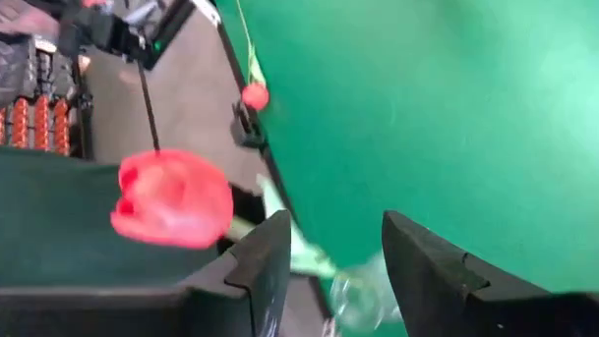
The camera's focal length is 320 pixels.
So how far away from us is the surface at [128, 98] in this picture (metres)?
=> 3.078m
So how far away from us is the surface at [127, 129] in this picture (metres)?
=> 2.991m
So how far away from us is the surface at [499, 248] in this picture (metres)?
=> 0.315m
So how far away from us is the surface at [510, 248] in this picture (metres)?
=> 0.309m
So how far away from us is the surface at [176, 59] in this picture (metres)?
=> 2.590m
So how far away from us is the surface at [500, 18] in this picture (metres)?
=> 0.347m
